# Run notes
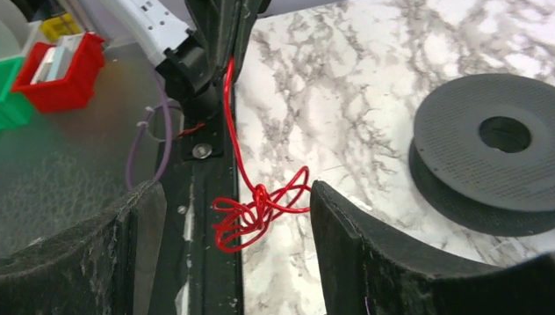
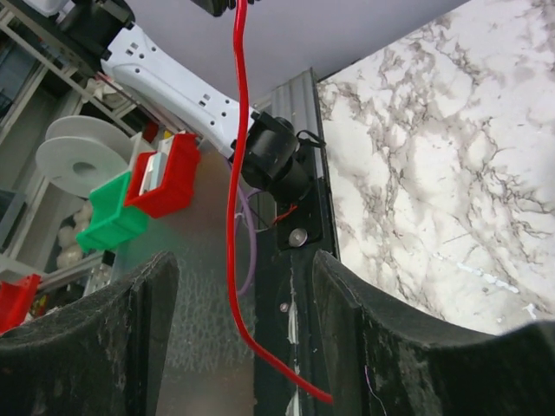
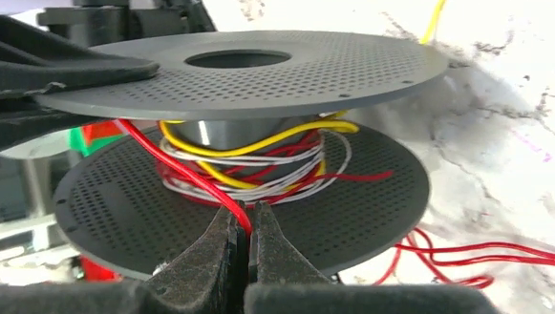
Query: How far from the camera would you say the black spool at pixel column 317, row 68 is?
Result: 16.8 cm
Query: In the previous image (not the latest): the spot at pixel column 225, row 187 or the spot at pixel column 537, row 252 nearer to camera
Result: The spot at pixel column 537, row 252
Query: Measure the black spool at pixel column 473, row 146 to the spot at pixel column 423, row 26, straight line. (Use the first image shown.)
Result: 31.9 cm
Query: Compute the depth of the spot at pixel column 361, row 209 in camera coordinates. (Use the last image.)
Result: 18.4 cm
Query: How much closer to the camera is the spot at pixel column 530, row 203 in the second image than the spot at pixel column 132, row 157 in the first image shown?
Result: 21.4 cm
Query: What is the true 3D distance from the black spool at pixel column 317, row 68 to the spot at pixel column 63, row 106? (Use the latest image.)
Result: 9.5 cm
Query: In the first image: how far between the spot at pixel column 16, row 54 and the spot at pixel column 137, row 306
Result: 81.2 cm
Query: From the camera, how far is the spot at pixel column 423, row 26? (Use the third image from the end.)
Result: 68.4 cm
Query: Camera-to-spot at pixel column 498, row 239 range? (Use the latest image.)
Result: 22.9 cm
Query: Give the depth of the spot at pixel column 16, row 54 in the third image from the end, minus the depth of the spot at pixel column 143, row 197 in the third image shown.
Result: 51.5 cm
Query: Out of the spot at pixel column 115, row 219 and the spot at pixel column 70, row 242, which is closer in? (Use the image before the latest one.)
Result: The spot at pixel column 115, row 219
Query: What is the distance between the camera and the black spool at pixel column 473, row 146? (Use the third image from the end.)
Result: 45.4 cm
